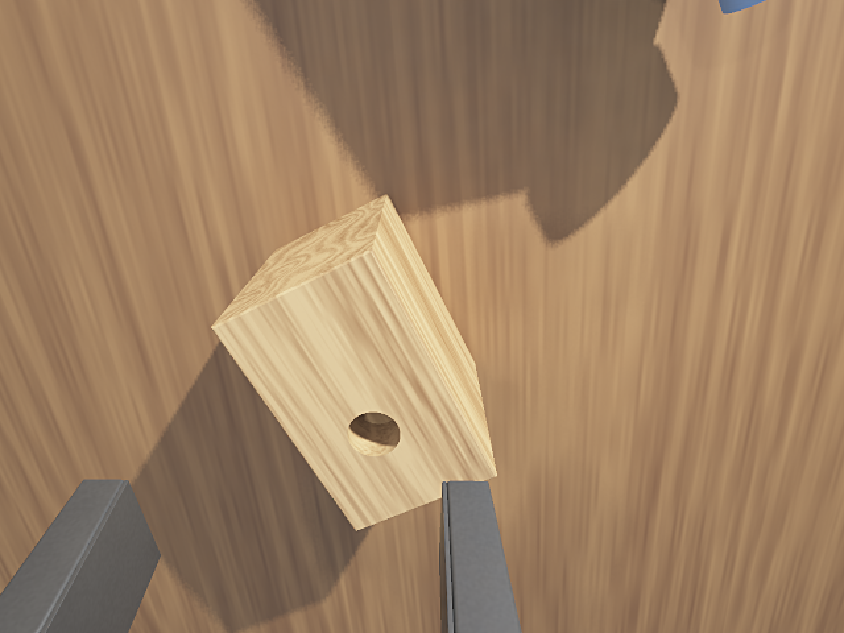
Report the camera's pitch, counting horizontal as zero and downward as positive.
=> About 67°.
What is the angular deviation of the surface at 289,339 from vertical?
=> About 90°.
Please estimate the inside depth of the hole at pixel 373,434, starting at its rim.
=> About 1.5cm.
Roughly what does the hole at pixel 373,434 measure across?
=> About 1.3cm.
